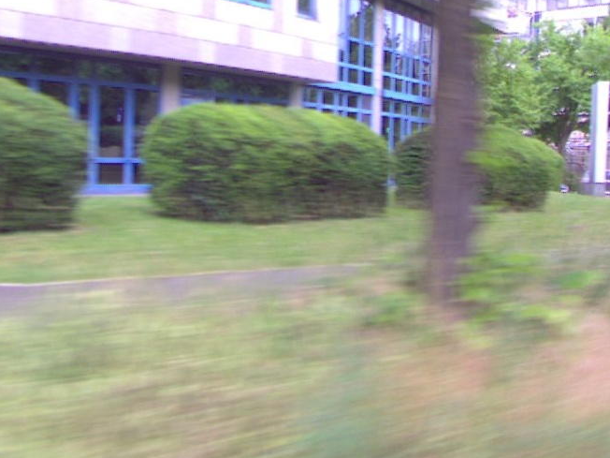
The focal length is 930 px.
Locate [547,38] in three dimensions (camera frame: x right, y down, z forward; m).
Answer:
(16.04, -12.27, 63.83)

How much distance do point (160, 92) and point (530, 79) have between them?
116 feet

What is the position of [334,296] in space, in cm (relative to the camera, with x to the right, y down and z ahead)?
(15, 34, 493)

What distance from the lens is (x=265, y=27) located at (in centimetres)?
2432

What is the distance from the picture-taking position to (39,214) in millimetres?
12507

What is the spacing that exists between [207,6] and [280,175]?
7.78 metres

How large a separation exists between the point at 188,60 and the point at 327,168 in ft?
23.8

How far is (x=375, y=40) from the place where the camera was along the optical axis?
32474 mm

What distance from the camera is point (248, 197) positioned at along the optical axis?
51.5 feet

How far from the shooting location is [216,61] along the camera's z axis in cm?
2279

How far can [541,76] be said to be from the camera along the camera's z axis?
193ft

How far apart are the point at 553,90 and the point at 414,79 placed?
73.2 feet

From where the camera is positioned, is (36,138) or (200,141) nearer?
(36,138)

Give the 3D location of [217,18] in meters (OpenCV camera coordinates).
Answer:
(-2.17, -5.01, 22.66)

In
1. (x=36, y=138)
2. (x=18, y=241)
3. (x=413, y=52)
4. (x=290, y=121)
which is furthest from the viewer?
(x=413, y=52)

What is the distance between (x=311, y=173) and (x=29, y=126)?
19.9ft

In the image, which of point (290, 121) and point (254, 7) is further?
point (254, 7)

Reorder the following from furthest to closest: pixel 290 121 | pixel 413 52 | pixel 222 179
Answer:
pixel 413 52 > pixel 290 121 > pixel 222 179

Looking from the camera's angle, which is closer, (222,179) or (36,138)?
(36,138)

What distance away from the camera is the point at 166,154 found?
15880 millimetres

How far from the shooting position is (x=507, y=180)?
74.6 ft

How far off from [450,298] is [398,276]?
13.2 inches

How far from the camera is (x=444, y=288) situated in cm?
511
